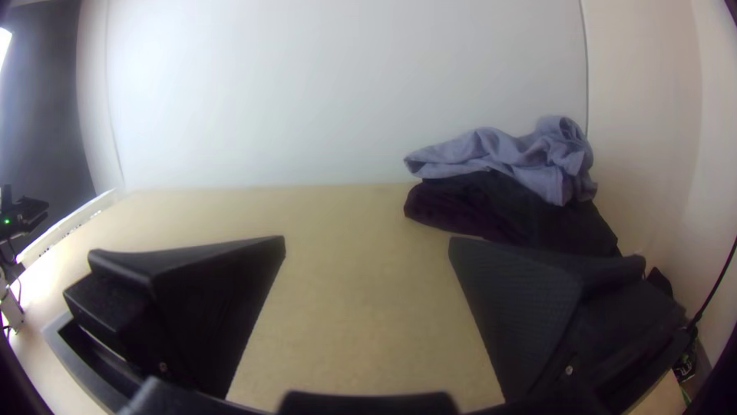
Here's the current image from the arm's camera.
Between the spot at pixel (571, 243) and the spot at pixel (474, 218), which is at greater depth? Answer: Farther: the spot at pixel (474, 218)
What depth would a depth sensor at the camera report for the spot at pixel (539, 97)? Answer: Roughly 57.8 cm from the viewpoint.
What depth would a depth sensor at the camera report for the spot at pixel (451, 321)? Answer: Its depth is about 21.7 cm.
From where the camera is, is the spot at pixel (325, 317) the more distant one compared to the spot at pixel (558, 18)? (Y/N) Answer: N
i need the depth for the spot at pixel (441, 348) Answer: Maybe 18.9 cm.
